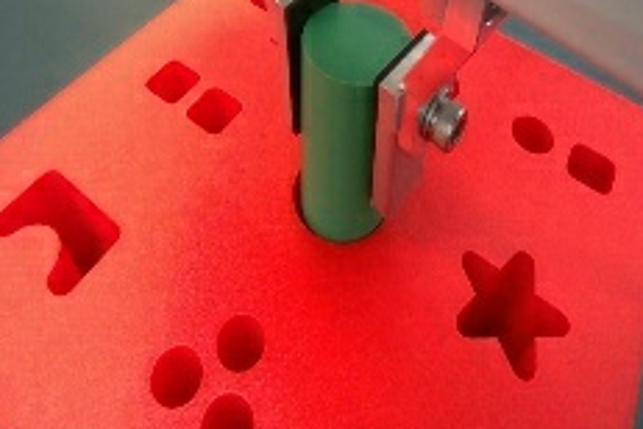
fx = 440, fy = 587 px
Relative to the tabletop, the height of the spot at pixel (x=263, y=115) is 0.05 meters.
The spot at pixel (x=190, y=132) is 0.05 meters above the tabletop.
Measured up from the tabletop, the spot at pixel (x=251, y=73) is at 0.05 meters.
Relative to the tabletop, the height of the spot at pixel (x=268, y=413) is 0.05 meters.
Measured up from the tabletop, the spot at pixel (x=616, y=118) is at 0.05 meters.
